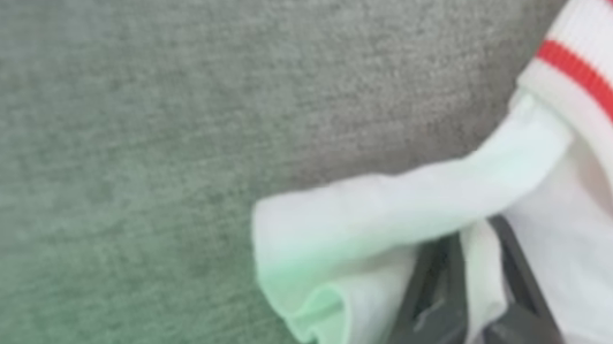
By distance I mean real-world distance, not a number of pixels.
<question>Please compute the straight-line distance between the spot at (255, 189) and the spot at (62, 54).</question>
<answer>3.5 cm</answer>
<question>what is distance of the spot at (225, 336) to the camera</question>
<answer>9.7 cm</answer>
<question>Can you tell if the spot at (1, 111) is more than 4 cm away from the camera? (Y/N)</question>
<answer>Y</answer>
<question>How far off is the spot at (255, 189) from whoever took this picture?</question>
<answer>9.5 cm</answer>
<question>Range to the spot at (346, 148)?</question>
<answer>9.4 cm</answer>
